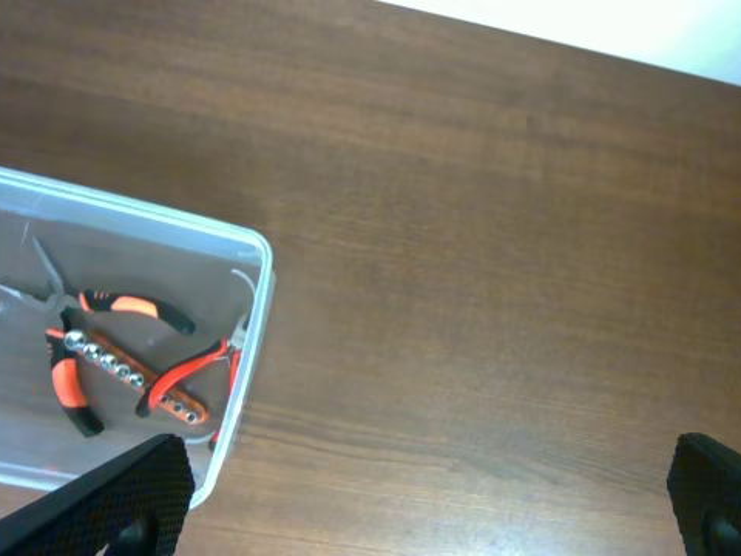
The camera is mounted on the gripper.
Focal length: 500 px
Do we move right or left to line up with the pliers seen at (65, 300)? left
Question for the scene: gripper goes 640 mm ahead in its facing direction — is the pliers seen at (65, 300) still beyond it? no
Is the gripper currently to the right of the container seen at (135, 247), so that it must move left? yes
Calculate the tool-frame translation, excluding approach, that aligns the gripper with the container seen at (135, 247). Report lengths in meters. 0.246 m to the left / 0.082 m down
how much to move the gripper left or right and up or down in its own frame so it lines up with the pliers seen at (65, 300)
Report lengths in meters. 0.294 m to the left / 0.115 m down
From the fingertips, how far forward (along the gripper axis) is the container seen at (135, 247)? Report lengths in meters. 0.320 m
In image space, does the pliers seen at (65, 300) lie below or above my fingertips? above
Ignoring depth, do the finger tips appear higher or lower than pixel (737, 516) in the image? higher
